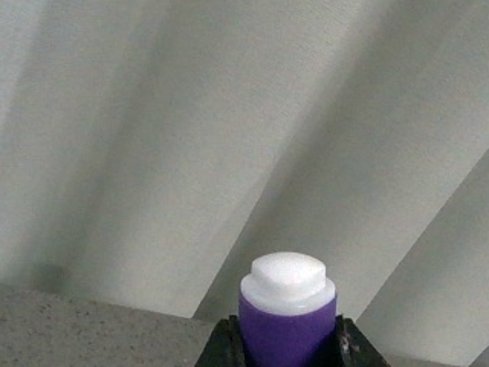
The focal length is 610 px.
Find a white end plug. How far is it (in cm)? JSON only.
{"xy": [288, 280], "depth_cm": 8.9}
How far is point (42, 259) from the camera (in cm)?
44.5
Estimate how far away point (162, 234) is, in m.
0.420
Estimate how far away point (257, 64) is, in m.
0.360
